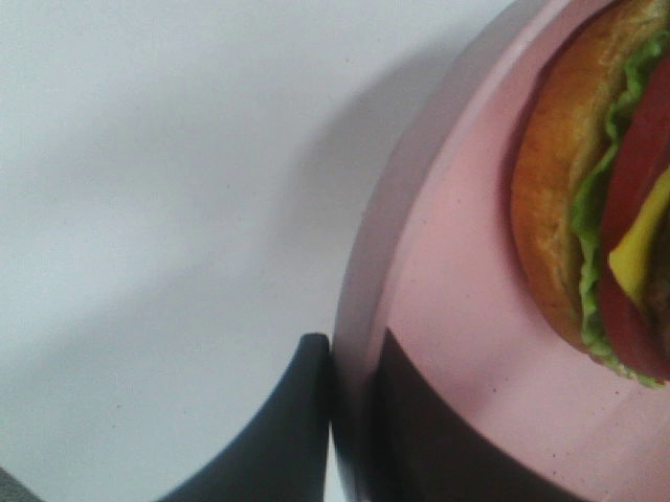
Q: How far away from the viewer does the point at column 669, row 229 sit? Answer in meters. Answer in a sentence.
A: The distance from the camera to the point at column 669, row 229 is 0.119 m.
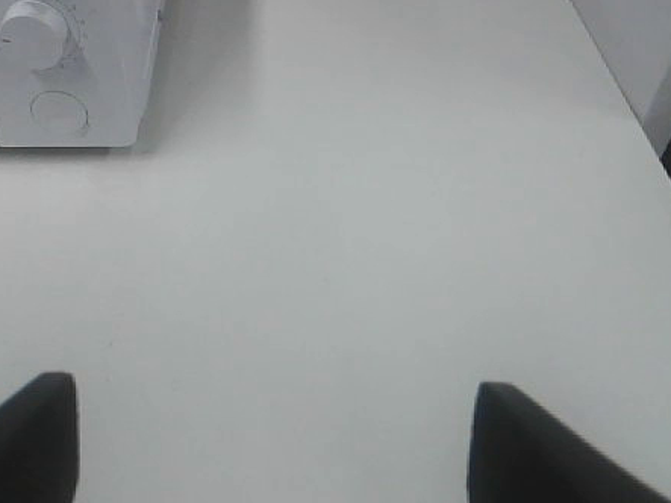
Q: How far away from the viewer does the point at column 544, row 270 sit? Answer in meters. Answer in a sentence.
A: The distance from the camera to the point at column 544, row 270 is 0.462 m.
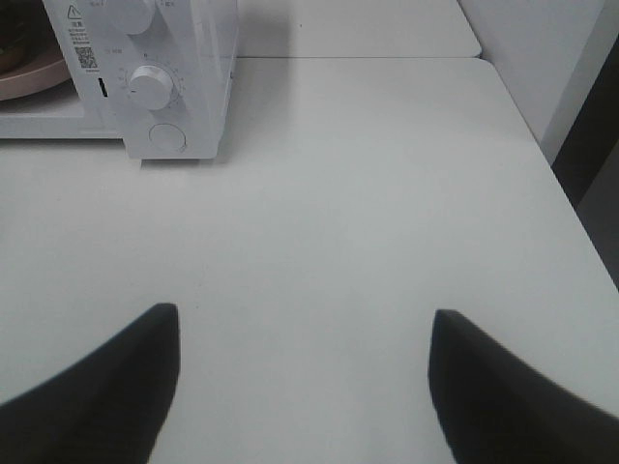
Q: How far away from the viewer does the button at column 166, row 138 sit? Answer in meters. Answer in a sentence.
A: The distance from the camera to the button at column 166, row 138 is 0.494 m.
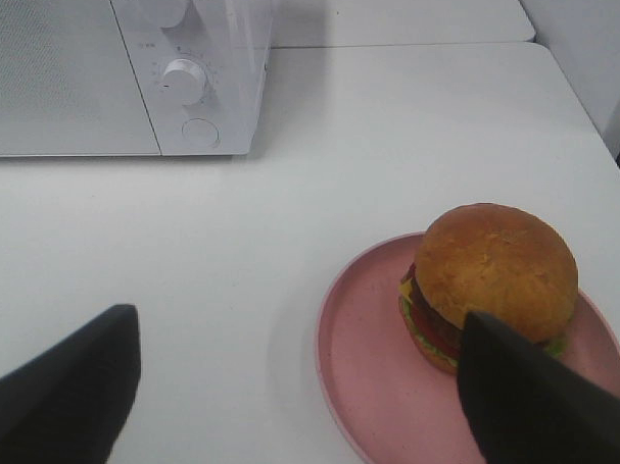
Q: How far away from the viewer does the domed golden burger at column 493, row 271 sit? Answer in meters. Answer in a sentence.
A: The distance from the camera to the domed golden burger at column 493, row 271 is 0.302 m.
